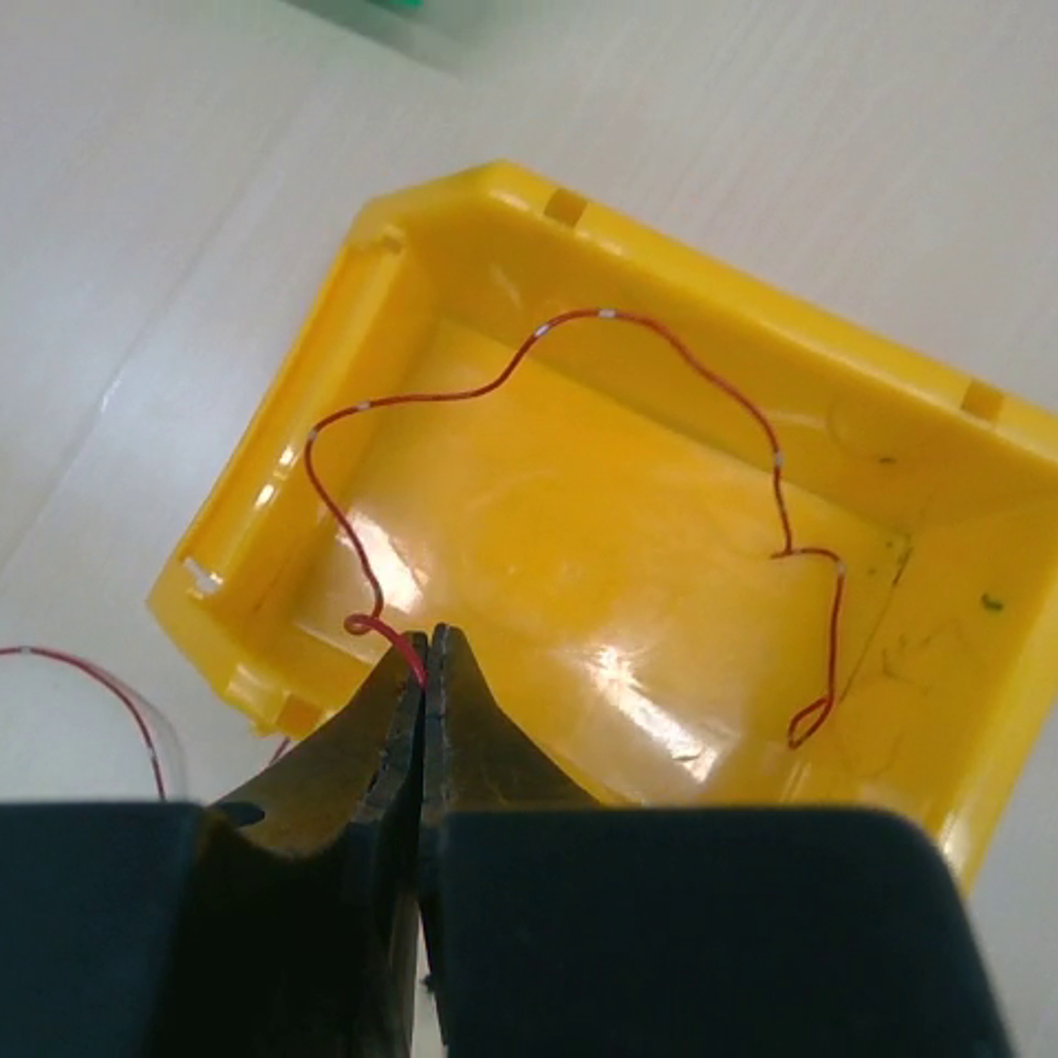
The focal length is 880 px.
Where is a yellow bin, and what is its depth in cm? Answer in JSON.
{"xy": [578, 516], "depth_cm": 24.1}
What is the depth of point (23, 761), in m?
0.242
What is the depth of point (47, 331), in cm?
25.7
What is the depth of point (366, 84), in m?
0.262
